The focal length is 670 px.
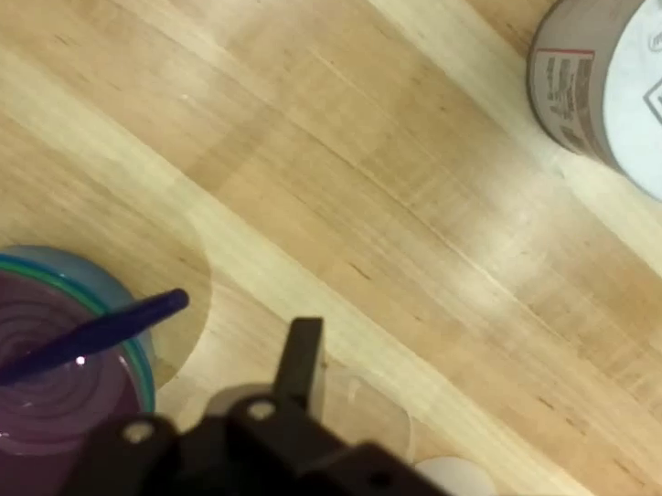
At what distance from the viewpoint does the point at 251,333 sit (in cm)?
32.4

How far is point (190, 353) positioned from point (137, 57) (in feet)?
0.446

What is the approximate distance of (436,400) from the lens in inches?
13.13

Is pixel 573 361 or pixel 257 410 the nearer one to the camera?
pixel 257 410

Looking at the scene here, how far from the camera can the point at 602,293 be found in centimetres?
31.4

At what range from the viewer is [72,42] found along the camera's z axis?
11.18 inches

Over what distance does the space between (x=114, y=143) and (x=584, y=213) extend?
211mm

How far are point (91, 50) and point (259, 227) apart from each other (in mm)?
98

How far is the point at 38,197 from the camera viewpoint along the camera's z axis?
0.305 meters

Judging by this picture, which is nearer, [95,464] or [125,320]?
[95,464]

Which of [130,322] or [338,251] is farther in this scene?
[338,251]

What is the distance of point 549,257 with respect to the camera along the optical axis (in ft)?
1.012

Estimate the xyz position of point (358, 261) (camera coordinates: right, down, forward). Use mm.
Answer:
(13, 6, 311)

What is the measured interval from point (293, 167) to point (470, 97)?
83 mm

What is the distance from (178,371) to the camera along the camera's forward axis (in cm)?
33.1

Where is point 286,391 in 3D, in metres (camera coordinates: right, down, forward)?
(-0.008, 0.026, 0.121)

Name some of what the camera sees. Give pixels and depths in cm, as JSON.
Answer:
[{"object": "dark purple utensil", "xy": [93, 338], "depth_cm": 23.6}]

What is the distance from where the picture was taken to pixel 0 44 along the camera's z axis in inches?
11.22
